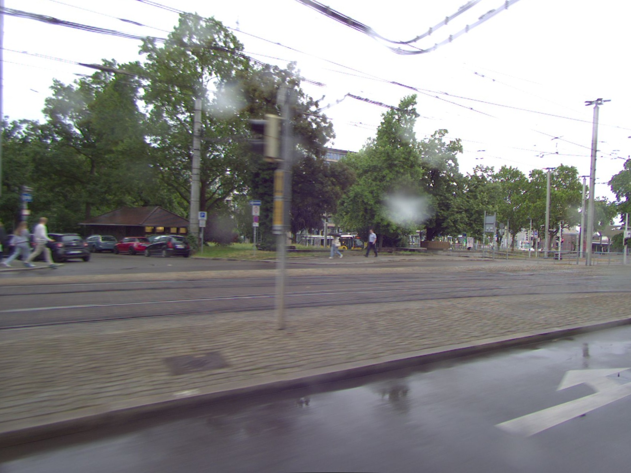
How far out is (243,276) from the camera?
11891mm

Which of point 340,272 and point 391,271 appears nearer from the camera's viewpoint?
point 340,272

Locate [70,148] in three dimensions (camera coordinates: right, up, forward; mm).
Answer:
(-25767, 8950, 42419)

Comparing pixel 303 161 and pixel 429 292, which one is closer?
pixel 429 292

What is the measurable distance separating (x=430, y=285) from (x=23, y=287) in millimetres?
9300

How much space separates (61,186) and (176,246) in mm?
24500

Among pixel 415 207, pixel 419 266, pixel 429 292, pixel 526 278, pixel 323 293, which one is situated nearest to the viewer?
pixel 323 293

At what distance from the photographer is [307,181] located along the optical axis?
2871 centimetres

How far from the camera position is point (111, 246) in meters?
32.6

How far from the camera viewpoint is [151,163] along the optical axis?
34.2 metres

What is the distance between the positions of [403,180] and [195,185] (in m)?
16.7

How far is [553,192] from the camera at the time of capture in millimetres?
57626

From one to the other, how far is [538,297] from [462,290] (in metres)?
1.76

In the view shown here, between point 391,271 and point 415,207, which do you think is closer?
point 391,271

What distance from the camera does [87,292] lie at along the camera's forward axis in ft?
25.4

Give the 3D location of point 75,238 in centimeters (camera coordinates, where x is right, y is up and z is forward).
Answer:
(-1259, -12, 2115)

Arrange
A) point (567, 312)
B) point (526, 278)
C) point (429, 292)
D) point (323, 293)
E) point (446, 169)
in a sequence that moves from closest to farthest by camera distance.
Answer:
point (567, 312)
point (323, 293)
point (429, 292)
point (526, 278)
point (446, 169)

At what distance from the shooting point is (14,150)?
54708 millimetres

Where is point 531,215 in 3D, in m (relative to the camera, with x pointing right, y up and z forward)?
(34.57, 3.31, 60.24)

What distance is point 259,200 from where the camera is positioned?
24339 millimetres

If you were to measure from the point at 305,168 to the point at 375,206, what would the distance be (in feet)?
22.0

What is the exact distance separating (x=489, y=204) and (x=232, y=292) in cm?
4122

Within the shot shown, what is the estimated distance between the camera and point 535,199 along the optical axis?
60.0 m
